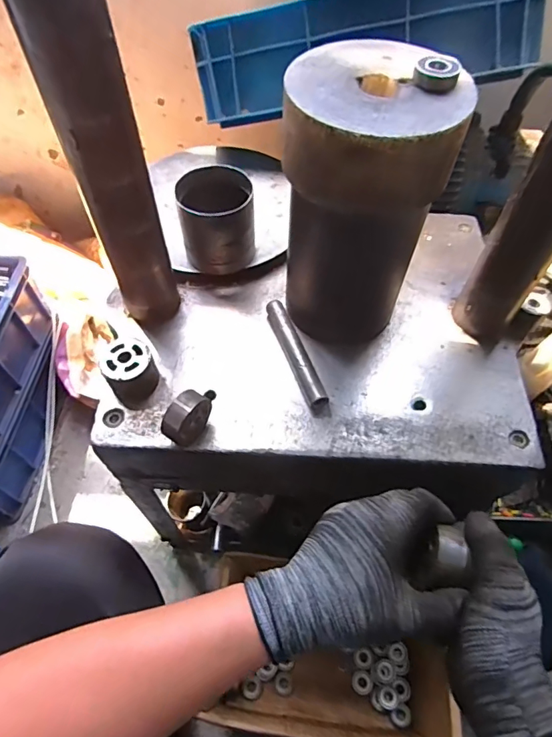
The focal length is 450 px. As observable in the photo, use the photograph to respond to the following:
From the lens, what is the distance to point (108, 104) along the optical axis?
35.0 centimetres

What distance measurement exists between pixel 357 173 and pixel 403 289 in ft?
0.83

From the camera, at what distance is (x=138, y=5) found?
752 mm

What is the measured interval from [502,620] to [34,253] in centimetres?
100.3

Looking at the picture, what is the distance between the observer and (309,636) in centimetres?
31.4

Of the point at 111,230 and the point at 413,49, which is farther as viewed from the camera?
the point at 111,230

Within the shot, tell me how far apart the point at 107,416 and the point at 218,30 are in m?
0.49

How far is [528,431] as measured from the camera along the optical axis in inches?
18.44

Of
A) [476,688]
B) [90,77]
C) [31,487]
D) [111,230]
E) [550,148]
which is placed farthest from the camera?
[31,487]

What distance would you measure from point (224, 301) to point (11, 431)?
0.50 metres

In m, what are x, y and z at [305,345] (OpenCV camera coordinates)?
(0.034, -0.026, 0.514)

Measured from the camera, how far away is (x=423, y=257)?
0.60m

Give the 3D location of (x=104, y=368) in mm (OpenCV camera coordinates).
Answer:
(-172, 0, 454)

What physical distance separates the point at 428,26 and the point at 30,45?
460mm

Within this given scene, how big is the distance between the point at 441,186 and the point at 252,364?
0.850 feet

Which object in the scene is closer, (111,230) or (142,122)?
(111,230)

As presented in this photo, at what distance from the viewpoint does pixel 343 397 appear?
487mm

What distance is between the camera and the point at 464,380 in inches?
19.75

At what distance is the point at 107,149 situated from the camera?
0.37 metres

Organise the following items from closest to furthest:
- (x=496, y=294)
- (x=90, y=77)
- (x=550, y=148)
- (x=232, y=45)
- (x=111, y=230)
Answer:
(x=90, y=77) → (x=550, y=148) → (x=111, y=230) → (x=496, y=294) → (x=232, y=45)

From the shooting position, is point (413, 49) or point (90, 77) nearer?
point (90, 77)

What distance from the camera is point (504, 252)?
0.45 meters

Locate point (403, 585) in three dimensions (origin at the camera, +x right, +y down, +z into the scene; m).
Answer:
(0.090, 0.152, 0.319)
